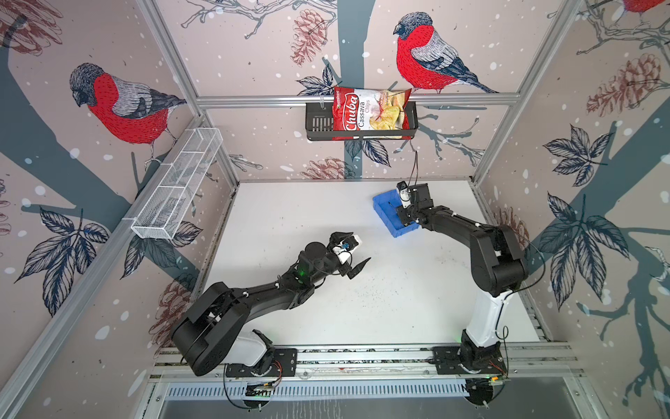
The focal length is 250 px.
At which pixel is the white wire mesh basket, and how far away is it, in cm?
(159, 219), 70.5 cm
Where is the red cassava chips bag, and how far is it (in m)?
(353, 109), 0.892 m
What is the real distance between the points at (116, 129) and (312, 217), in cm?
68.0
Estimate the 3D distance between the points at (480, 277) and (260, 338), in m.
0.55
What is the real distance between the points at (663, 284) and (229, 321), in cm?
88.2
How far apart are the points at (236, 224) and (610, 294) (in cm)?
122.6
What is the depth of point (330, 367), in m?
0.74
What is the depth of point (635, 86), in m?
0.57
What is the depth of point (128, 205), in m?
0.67
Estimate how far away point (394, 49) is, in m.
0.85
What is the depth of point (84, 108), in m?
0.57
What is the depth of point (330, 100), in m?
0.92
